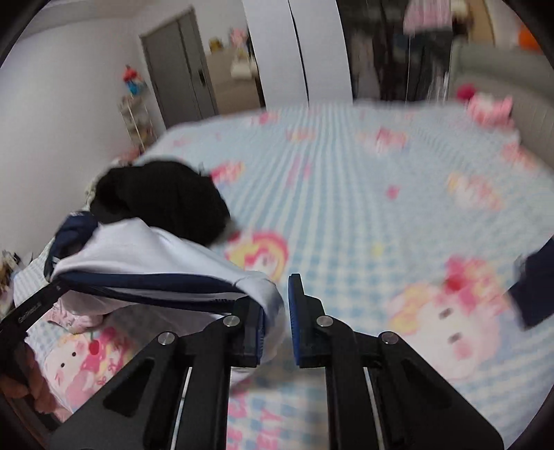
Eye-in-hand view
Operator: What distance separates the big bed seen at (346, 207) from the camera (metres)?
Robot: 0.39 m.
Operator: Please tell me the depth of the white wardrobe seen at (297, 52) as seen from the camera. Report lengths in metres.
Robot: 1.38 m.
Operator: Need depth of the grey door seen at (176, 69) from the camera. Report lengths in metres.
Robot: 2.04 m.
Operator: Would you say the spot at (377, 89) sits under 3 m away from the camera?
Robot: Yes.
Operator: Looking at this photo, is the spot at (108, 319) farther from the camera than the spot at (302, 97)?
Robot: No.
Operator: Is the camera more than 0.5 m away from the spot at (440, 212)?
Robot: No.
